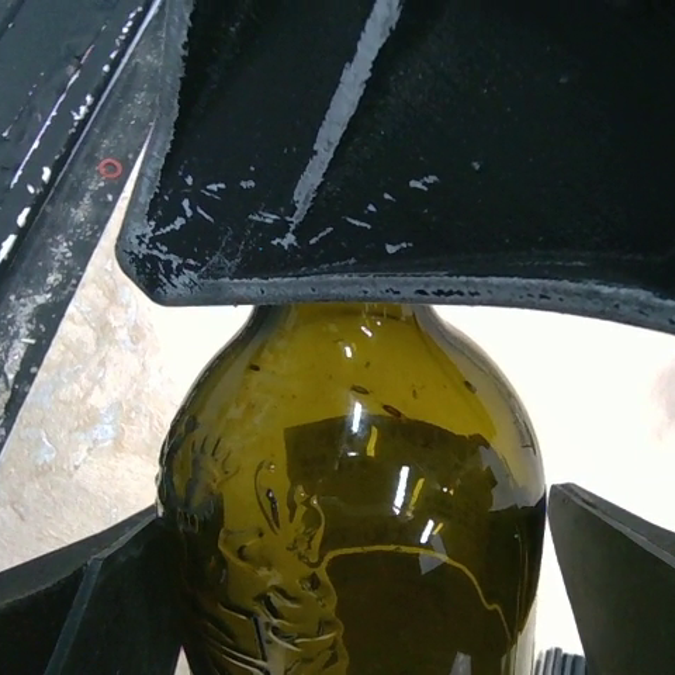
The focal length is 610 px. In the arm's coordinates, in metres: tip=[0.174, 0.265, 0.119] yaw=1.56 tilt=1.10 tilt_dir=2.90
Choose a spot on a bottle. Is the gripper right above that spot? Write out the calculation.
Bottle: pixel (350, 474)
Where the gripper would land: (379, 495)
Offset right in the picture ≈ -0.027 m
Offset up in the picture ≈ -0.001 m
Picture right, in the arm's axes = (cos(yaw), sin(yaw)) = (cos(1.56), sin(1.56)) = (0.011, 1.000)
Picture up, in the arm's axes = (-sin(yaw), cos(yaw)) = (-1.000, 0.011)
Move = offset right · picture right + offset up · picture up = -0.027 · (0.011, 1.000) + (-0.001) · (-1.000, 0.011) = (0.001, -0.027) m
New position = tip + move = (0.174, 0.265) + (0.001, -0.027) = (0.175, 0.238) m
Length of the move = √(0.001² + (-0.027)²) = 0.027 m
Lined up (within 0.02 m)? 0.027 ≥ 0.02, so no
